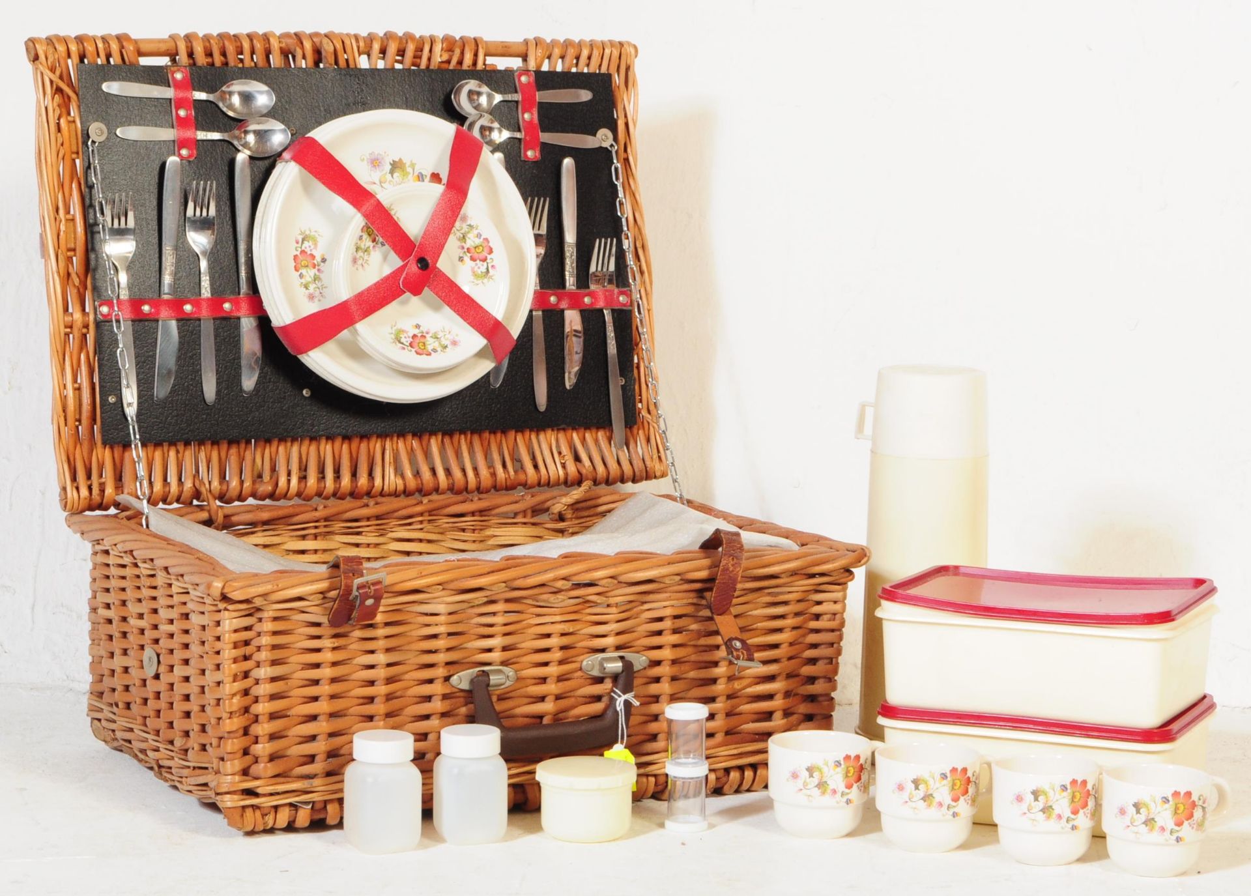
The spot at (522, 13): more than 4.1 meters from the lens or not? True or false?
false
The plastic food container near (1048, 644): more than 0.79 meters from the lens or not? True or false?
true
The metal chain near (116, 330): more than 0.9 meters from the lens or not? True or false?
true
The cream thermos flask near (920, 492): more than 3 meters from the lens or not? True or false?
false
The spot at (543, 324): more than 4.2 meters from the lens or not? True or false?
false
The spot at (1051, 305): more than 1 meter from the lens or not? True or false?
true
